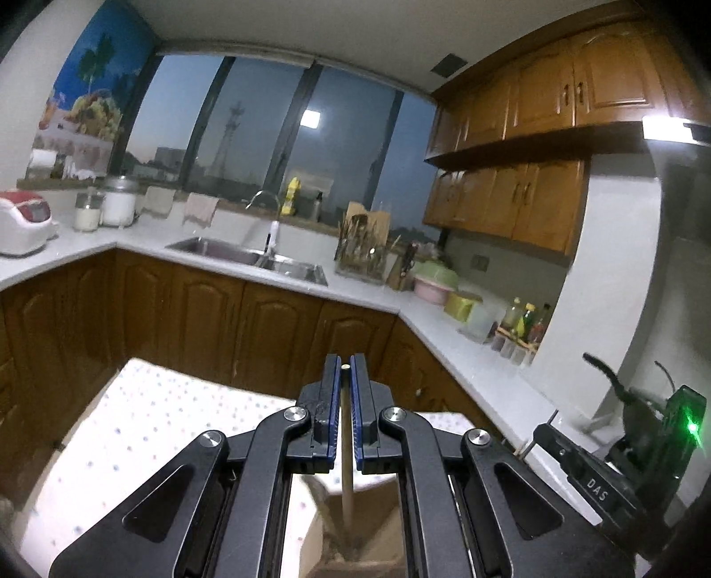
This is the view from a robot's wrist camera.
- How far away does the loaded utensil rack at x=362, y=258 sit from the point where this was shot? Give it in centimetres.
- I'd say 155.5 centimetres.
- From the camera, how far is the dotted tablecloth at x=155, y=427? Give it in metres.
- Somewhere near 0.319 metres.
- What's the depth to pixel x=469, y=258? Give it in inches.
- Roughly 66.0 inches.
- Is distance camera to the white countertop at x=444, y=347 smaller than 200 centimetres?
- yes
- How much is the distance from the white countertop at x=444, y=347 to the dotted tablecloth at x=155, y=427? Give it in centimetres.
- ~89.2 centimetres
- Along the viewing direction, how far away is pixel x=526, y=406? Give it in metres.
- It's roughly 0.605 metres from the lens.
